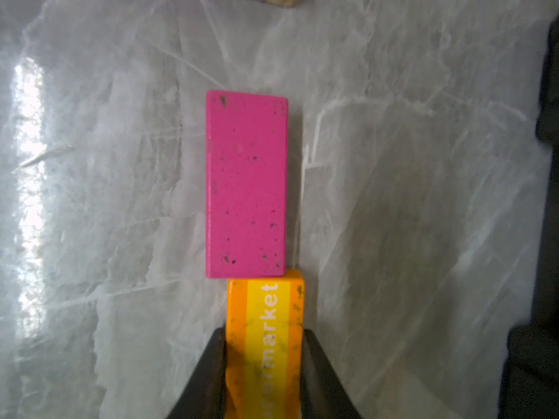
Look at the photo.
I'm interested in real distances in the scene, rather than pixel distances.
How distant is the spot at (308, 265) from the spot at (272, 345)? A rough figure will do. 0.03 m
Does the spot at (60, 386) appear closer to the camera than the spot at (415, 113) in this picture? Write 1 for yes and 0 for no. 1
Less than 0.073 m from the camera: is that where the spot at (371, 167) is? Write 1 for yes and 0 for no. 0
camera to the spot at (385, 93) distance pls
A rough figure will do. 0.11 m
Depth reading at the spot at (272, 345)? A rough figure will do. 0.08 m
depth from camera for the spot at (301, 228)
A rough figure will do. 0.10 m
